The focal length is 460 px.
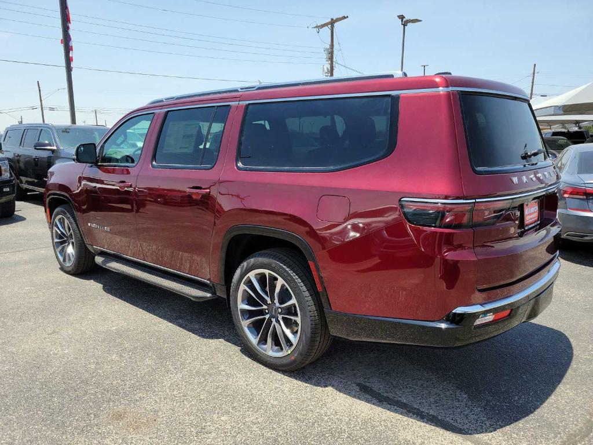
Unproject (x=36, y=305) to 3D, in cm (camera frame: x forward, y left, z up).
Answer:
(444, 253, -81)

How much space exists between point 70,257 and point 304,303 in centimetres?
368

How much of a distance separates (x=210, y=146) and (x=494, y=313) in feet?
7.67

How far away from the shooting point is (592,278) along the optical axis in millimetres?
5348

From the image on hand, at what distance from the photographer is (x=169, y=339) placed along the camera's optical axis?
12.1ft

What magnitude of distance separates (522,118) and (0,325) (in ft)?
14.7

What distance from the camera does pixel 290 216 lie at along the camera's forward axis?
2875 mm

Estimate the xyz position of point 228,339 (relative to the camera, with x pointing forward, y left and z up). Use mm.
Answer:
(3717, 555, -952)

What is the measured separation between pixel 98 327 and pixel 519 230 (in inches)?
133

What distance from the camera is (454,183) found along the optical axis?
232 cm

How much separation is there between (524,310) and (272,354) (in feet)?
5.40

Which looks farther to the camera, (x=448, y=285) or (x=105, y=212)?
(x=105, y=212)

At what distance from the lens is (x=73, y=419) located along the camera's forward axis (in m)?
2.64

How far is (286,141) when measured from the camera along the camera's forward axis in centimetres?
314

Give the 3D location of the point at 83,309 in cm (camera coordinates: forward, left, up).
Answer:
(435, 204, -83)

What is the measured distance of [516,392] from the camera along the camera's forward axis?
9.59 ft

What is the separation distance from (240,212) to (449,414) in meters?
1.84

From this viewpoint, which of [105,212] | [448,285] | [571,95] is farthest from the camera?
[571,95]

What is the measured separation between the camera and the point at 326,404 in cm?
281

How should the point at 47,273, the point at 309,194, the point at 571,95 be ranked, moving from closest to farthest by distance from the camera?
the point at 309,194, the point at 47,273, the point at 571,95

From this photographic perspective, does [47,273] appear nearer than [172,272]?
No

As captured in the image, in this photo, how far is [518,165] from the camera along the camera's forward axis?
2727mm

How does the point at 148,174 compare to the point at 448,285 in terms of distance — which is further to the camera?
the point at 148,174
